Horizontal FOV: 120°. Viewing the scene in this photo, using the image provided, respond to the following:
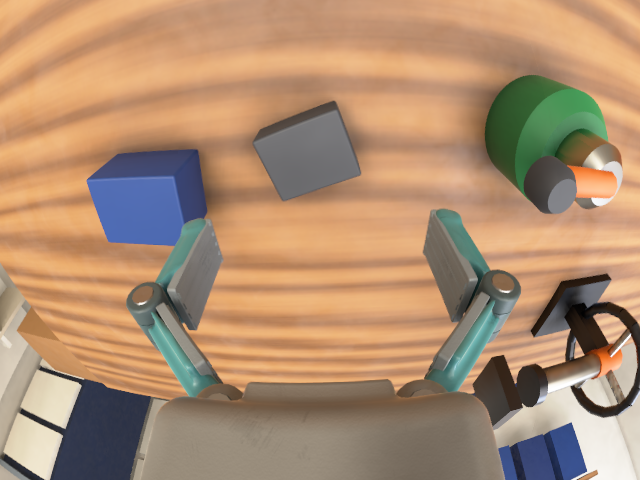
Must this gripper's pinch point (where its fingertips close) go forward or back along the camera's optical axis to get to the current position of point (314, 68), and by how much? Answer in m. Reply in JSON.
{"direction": "forward", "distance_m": 0.050}

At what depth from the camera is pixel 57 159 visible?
0.215 m

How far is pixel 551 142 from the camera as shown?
0.492 ft

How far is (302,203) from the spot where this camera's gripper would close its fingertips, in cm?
12.1

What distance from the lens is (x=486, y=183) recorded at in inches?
9.38

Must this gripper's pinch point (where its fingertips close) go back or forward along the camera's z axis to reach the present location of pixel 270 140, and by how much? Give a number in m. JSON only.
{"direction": "forward", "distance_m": 0.052}

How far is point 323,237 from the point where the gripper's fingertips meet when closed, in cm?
13.8

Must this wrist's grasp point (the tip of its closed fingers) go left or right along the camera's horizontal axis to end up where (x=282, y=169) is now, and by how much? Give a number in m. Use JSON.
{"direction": "left", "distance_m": 0.026}

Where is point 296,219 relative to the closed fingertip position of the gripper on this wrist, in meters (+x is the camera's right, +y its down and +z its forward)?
(-0.021, -0.015, 0.126)

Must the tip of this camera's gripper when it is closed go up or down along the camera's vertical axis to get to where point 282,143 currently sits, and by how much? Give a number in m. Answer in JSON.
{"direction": "up", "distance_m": 0.060}

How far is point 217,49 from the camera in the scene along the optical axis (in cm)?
17.5

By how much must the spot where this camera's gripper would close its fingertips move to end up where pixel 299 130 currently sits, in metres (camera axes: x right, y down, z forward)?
(-0.013, -0.067, 0.048)

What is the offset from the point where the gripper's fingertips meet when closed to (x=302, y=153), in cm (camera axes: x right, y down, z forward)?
(-1.2, -5.4, 5.8)

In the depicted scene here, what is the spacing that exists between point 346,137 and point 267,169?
0.057 m

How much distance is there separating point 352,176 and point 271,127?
6.6cm

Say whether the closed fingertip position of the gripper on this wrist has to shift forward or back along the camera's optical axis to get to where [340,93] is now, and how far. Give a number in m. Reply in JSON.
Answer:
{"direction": "forward", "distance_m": 0.061}

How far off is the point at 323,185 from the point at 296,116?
0.052 meters

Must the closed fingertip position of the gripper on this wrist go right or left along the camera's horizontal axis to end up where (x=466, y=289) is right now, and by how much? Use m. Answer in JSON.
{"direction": "right", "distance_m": 0.049}

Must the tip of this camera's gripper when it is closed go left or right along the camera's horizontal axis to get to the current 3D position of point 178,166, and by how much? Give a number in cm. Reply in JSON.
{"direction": "left", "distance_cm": 9.9}

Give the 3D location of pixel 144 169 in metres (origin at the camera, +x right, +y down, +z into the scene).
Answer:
(-0.125, -0.050, 0.189)
